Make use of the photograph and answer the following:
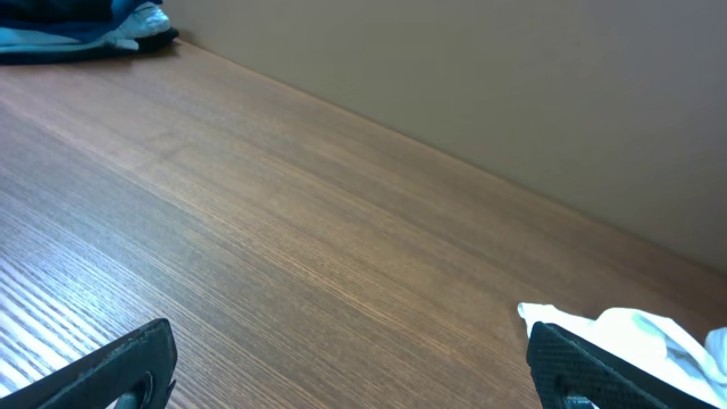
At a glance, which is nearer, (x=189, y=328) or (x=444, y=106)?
(x=189, y=328)

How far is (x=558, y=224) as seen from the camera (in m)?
0.528

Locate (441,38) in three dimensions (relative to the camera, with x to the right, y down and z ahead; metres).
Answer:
(0.120, -0.243, 0.539)

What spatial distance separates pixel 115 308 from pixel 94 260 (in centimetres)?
5.3

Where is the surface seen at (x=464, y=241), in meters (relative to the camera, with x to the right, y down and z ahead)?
(0.124, 0.045, 0.437)

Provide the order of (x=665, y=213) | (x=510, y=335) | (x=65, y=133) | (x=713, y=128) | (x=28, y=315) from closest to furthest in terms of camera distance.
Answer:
(x=28, y=315), (x=510, y=335), (x=65, y=133), (x=713, y=128), (x=665, y=213)

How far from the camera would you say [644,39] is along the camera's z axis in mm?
440

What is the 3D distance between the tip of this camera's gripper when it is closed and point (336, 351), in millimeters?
201

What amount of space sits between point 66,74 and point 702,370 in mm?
821

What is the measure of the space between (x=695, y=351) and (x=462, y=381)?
9.17 inches

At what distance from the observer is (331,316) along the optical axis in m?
0.304

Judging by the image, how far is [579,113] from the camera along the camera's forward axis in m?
0.510

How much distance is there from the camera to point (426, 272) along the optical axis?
37.7 centimetres

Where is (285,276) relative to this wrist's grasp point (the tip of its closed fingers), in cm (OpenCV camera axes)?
(-6.5, 3.0, 23.0)

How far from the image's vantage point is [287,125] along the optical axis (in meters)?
0.562

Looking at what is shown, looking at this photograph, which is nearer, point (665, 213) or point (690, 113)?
point (690, 113)

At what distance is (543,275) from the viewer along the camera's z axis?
0.423 meters

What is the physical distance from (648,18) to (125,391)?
1.916 feet

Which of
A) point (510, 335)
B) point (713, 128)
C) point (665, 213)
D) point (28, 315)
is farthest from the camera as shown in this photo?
point (665, 213)

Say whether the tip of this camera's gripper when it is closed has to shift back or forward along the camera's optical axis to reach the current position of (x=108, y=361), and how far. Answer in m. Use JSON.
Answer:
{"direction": "back", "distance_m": 0.026}

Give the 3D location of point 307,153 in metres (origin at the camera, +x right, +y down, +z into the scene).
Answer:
(-0.072, -0.068, 0.507)

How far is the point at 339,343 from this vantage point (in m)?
0.286

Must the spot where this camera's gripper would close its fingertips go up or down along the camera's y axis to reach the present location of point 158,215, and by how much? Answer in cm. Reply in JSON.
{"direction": "up", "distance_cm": 2.4}

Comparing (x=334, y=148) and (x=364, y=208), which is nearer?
(x=364, y=208)

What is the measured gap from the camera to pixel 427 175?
1.791 feet

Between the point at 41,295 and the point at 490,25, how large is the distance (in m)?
0.566

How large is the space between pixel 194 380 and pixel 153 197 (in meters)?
0.199
